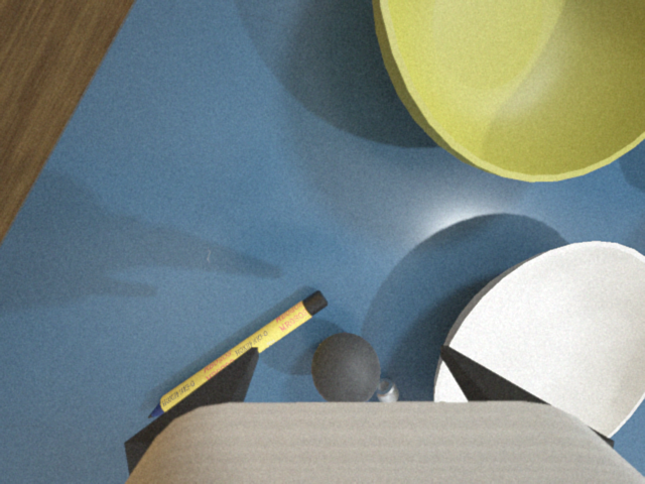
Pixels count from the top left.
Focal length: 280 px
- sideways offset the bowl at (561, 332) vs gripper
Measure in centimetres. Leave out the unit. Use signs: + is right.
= 18.0
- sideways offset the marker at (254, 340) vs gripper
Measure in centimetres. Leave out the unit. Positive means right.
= -5.4
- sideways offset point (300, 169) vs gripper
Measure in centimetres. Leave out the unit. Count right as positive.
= -2.5
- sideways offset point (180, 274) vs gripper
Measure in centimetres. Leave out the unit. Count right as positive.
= -9.5
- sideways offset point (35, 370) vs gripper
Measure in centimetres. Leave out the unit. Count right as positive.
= -17.8
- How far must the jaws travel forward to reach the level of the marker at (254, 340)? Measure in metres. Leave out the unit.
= 0.041
